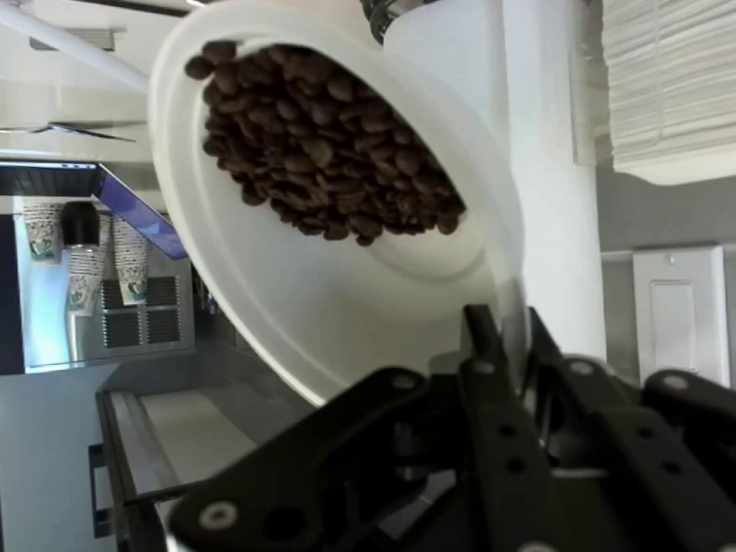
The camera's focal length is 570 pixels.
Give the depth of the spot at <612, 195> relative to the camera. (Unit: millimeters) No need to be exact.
454

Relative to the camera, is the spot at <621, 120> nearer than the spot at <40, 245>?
Yes.

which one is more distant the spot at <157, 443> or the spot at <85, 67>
spot at <157, 443>

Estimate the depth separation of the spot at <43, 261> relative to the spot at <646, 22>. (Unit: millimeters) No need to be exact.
1288

